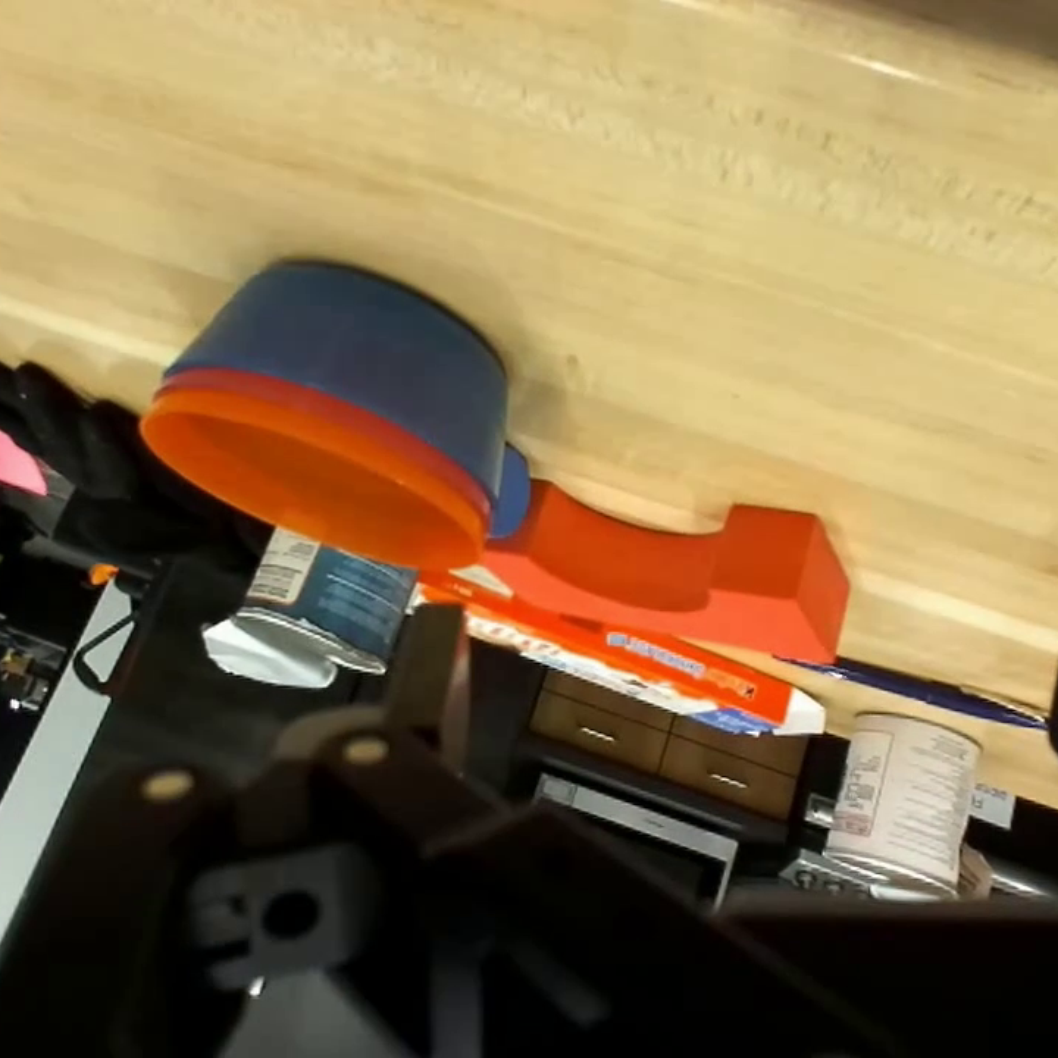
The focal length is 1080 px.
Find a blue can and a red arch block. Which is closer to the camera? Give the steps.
Blue can: pixel (326, 600), depth: about 49.1 cm
Red arch block: pixel (738, 585), depth: about 39.3 cm
Comparison: 39.3 < 49.1
Closer to the camera: red arch block
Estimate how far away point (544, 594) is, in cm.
48.1
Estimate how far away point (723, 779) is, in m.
2.877
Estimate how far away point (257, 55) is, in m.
0.241
